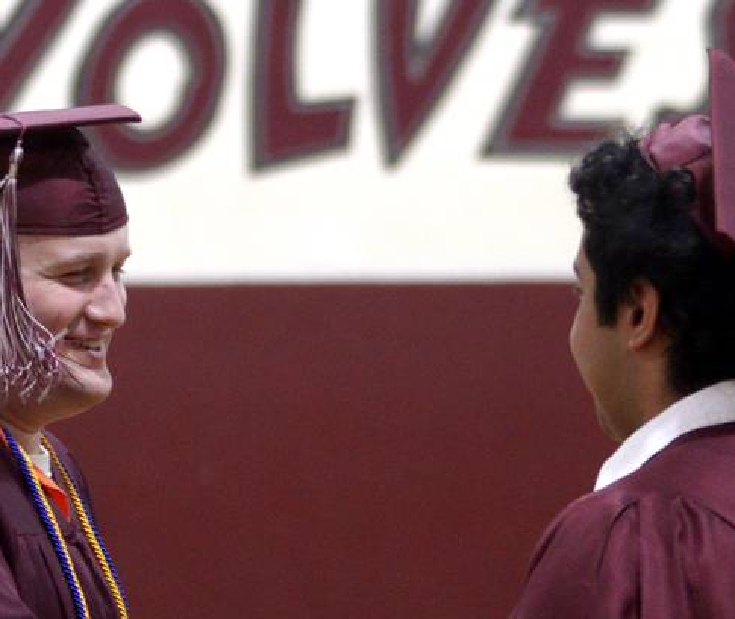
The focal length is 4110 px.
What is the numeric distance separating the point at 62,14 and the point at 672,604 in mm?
9919

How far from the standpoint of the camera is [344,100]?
14.1 m

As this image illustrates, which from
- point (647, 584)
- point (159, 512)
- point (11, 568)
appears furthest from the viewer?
point (159, 512)

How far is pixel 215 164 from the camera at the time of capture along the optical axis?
14.1m

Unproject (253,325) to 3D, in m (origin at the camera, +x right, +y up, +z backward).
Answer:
(-0.37, -0.05, -13.40)

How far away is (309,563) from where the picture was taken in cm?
1357

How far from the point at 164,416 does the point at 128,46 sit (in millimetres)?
1396

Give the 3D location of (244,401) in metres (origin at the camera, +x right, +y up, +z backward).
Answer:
(-0.40, -0.30, -13.42)

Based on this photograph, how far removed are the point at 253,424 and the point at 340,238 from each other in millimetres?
1018

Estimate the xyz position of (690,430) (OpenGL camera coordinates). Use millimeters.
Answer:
(348, -130, -4433)

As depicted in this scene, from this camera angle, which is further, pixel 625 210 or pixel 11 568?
pixel 11 568

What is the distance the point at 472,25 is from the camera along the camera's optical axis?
14286 mm

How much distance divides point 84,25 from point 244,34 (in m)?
0.56

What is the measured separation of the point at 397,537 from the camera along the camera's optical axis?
44.7 ft

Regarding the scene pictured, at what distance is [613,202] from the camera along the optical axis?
4.45 meters

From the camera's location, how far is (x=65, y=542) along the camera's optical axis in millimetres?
5513

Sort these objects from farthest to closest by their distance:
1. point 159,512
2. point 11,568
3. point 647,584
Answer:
point 159,512
point 11,568
point 647,584

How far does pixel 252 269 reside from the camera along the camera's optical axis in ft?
46.2

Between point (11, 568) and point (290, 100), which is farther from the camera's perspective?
point (290, 100)

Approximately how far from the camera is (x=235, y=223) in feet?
46.4

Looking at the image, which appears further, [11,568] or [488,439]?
[488,439]

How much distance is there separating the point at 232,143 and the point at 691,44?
168 cm

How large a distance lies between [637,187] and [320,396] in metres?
9.10
